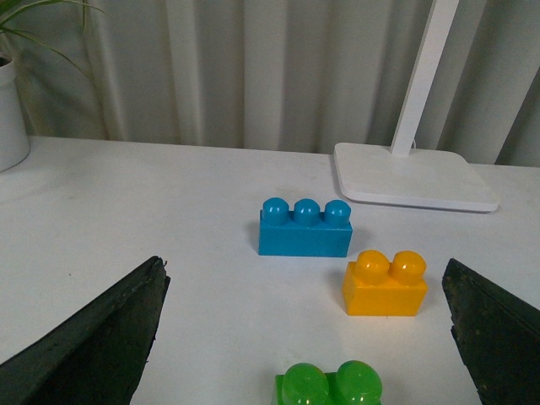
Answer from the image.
Prompt: If the screen darkens row by row starting at the top, which of the yellow block near column 381, row 287 or the green block near column 305, row 386 goes dark first? Answer in JSON.
Response: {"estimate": "the yellow block"}

Prompt: If air were blown at the yellow block near column 381, row 287 from the photo's middle outward, which way would the yellow block near column 381, row 287 be pushed, right or left? Answer in JSON.
Response: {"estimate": "right"}

